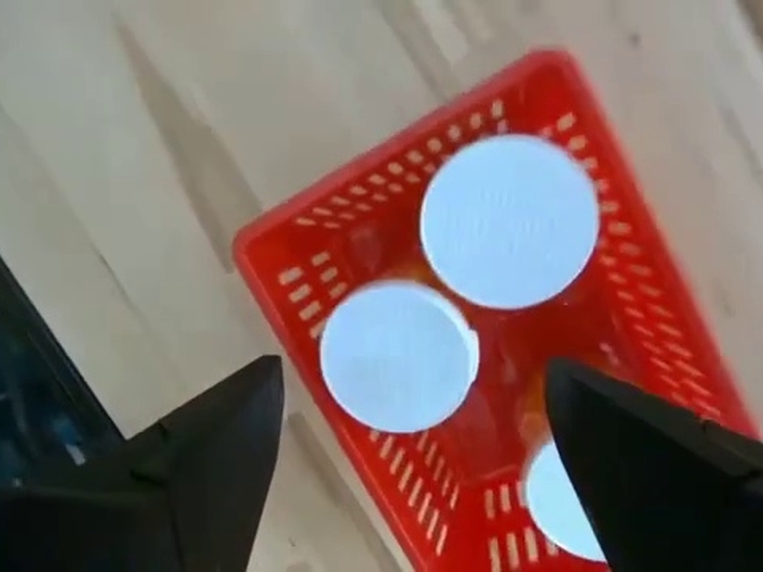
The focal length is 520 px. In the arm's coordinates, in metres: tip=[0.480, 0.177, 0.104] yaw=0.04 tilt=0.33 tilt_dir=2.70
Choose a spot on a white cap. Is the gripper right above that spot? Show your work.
White cap: pixel (511, 216)
Spot straight below the gripper: (447, 331)
Offset right in the picture ≈ 0.015 m
Offset up in the picture ≈ 0.030 m
Picture right, in the arm's axes = (cos(yaw), sin(yaw)) = (cos(0.04), sin(0.04)) = (0.999, 0.040)
Picture up, in the arm's axes = (-sin(yaw), cos(yaw)) = (-0.040, 0.999)
Move = offset right × picture right + offset up × picture up = 0.015 × (0.999, 0.040) + 0.030 × (-0.040, 0.999) = (0.014, 0.031) m
New position = tip + move = (0.480, 0.177) + (0.014, 0.031) = (0.494, 0.208) m
Length of the move = √(0.014² + 0.031²) = 0.034 m
Lined up (within 0.02 m)? 0.034 ≥ 0.02, so no
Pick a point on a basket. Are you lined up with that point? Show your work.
Basket: pixel (439, 474)
Spot straight below the gripper: (447, 331)
Offset right in the picture ≈ -0.008 m
Offset up in the picture ≈ -0.078 m
Picture right, in the arm's axes = (cos(yaw), sin(yaw)) = (cos(0.04), sin(0.04)) = (0.999, 0.040)
Picture up, in the arm's axes = (-sin(yaw), cos(yaw)) = (-0.040, 0.999)
Move = offset right × picture right + offset up × picture up = -0.008 × (0.999, 0.040) + (-0.078) × (-0.040, 0.999) = (-0.005, -0.078) m
New position = tip + move = (0.480, 0.177) + (-0.005, -0.078) = (0.475, 0.099) m
Length of the move = √((-0.005)² + (-0.078)²) = 0.078 m
Lined up (within 0.02 m)? 0.078 ≥ 0.02, so no
